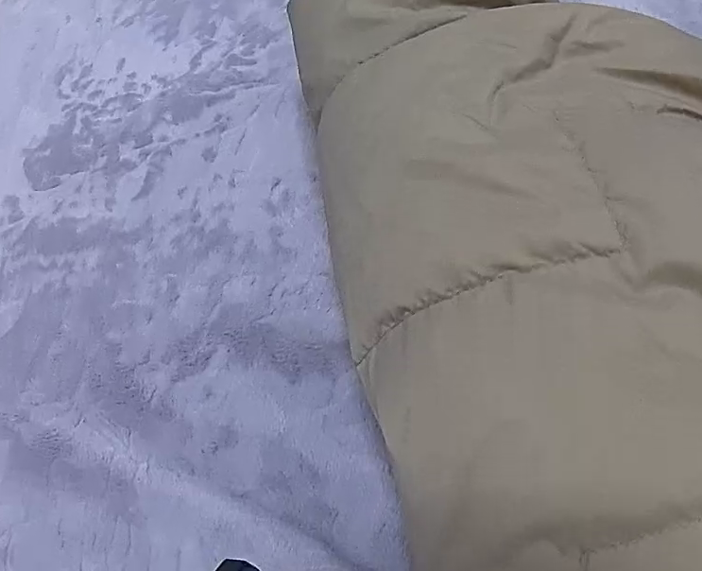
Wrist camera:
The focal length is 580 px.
| Euclidean distance point 665,379 to point 434,459 (inches) | 3 |
| dist point 207,157 to point 296,312 (inches) | 4 |
| point 207,157 distance to camera (inches) | 12 |
| depth to point 296,312 (inches) | 10 |
| point 665,379 z distance from camera (inches) | 5 |
| front-most of point 92,203, point 434,459 | point 434,459 |
| point 519,28 distance to camera (inches) | 8 |
| range to point 114,318 (inches) | 11 |
